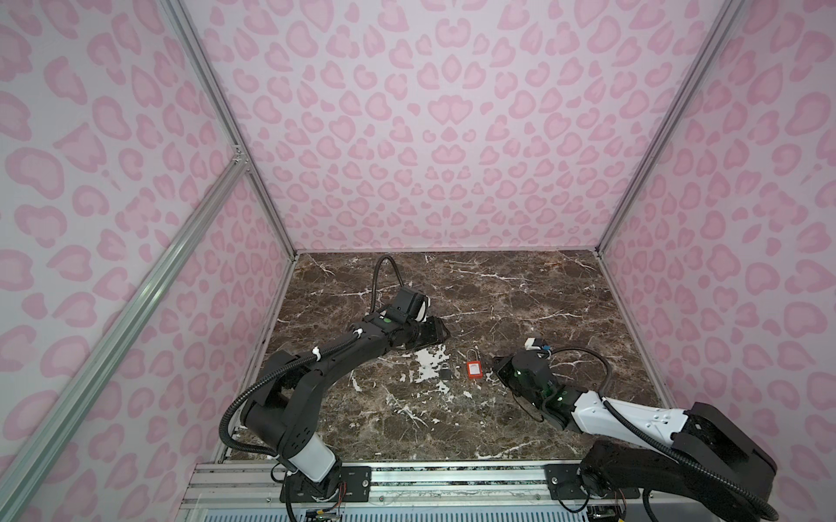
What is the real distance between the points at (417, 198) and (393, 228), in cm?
16.2
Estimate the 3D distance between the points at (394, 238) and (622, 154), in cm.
78.9
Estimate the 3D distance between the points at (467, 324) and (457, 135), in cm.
56.9
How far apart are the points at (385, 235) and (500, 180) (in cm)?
45.3
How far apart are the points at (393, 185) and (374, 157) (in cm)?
10.9
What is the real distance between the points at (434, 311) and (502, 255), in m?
0.362
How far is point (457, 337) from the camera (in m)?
0.998
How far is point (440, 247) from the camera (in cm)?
126.5
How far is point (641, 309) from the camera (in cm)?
107.0
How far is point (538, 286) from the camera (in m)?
1.120
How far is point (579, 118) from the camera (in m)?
0.903
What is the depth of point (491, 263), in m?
1.190
